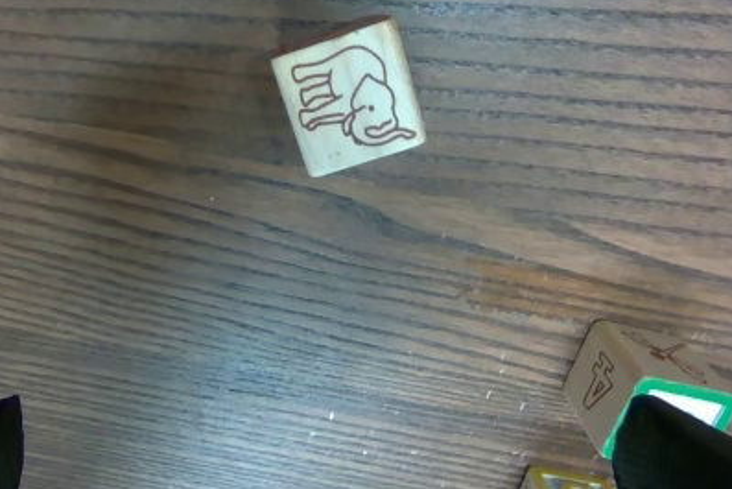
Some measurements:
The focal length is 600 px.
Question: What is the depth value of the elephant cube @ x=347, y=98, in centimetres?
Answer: 13.9

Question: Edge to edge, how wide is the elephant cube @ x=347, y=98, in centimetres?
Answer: 2.9

